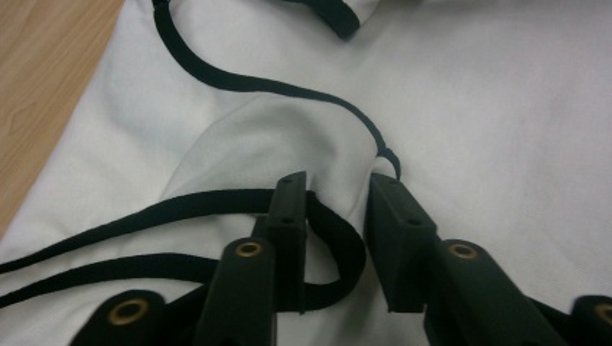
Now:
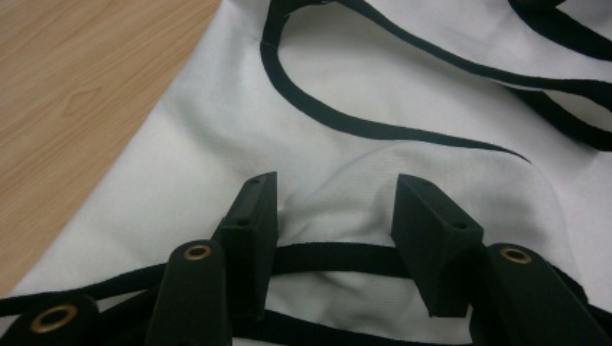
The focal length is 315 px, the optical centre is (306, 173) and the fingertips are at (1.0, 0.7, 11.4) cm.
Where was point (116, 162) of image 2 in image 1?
[50, 156]
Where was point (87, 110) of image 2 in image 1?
[28, 124]
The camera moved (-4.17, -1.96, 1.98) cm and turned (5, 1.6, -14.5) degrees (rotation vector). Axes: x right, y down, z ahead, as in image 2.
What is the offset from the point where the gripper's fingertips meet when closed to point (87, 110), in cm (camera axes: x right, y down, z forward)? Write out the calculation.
Match in image 1: (28, 124)
Lens distortion: small
Corrected for the turn = (28, 124) rotated by (-5, -1.6, 14.5) degrees = (36, 82)
Disparity in x = 36 - 87 = -51 px
Pixels from centre = 36 - 306 = -270 px
Depth = (focal length · move right - pixels from centre · move ahead) / disparity = (315 · (-4.17) - (-270) · 1.98) / (-51) = (-1313.55 - (-534.6)) / (-51) = -778.95 / (-51) = 15.3 cm
Right of the camera = (x - centre x) · depth / focal length = (87 - 306) · 15.3 / 315 = -10.6 cm
Down from the camera = (y - centre y) · depth / focal length = (110 - 173) · 15.3 / 315 = -3.1 cm
From the fingertips = (right, down, depth) - fingertips = (-10.6, -3.1, 15.3) - (1.0, 0.7, 11.4) = (-11.6, -3.8, 3.9) cm
If I closed now, would that point be between the fingertips? no
